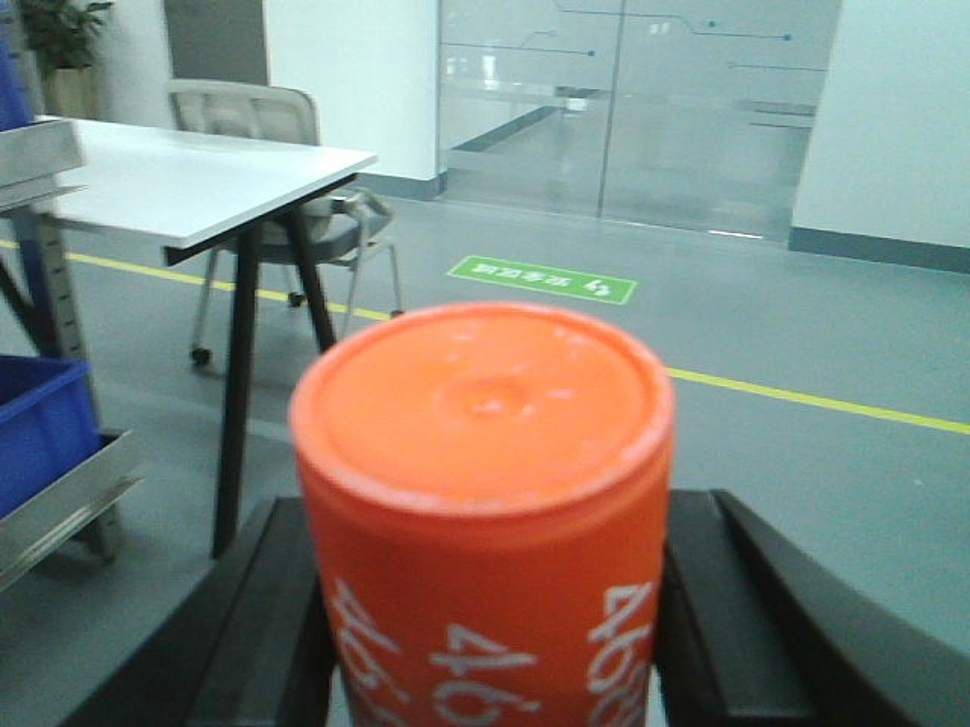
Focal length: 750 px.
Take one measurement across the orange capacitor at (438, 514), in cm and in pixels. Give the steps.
True size: about 3.9 cm
Edges: (308, 514), (667, 514)
Apparent size = 667 - 308 = 359 px
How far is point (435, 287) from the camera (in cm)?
293.0
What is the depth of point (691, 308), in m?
2.797
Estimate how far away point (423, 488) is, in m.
0.073
